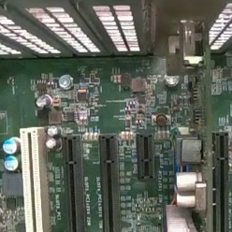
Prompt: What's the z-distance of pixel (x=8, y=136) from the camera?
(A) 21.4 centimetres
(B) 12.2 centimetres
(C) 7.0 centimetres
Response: A

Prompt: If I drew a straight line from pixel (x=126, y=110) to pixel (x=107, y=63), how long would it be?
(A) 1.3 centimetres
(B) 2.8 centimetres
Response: B

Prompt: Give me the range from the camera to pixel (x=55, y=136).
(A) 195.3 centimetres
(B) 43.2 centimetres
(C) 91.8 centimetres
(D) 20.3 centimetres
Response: D

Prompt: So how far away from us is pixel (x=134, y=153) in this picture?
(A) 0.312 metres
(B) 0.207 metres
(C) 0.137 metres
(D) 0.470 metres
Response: B

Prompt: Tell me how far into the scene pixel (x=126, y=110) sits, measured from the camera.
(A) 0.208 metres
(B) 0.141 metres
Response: A

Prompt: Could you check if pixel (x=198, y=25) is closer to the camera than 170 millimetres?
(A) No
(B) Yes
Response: B

